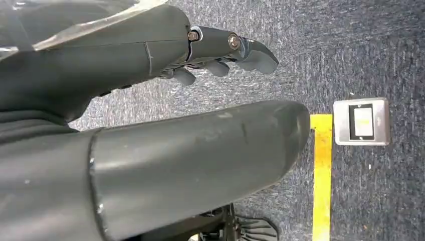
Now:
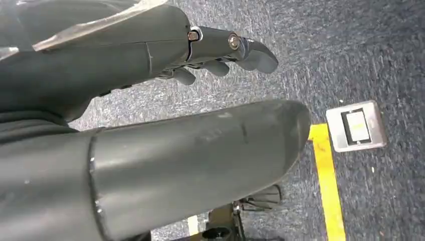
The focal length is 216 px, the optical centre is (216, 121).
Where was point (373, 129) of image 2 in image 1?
[378, 127]
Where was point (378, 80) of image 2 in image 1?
[395, 77]
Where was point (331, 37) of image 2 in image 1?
[354, 23]
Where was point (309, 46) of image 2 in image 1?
[329, 30]
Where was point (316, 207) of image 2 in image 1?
[307, 194]
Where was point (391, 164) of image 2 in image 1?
[389, 164]
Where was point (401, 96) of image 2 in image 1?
[415, 97]
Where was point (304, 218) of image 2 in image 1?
[293, 203]
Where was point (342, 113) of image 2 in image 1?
[350, 106]
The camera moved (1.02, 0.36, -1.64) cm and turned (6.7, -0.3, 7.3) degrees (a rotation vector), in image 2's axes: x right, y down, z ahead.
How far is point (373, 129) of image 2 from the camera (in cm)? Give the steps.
In image 1: (378, 127)
Lens distortion: small
Corrected for the turn = (378, 127) rotated by (-6.7, 0.3, -7.3) degrees = (382, 131)
Parallax in x = 382 - 373 = 9 px, too small to triangulate
Depth: about 54.0 cm
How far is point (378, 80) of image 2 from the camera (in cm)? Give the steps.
In image 1: (395, 77)
Lens distortion: small
Corrected for the turn = (395, 77) rotated by (-6.7, 0.3, -7.3) degrees = (387, 81)
Parallax in x = 387 - 378 = 9 px, too small to triangulate
Depth: about 54.1 cm
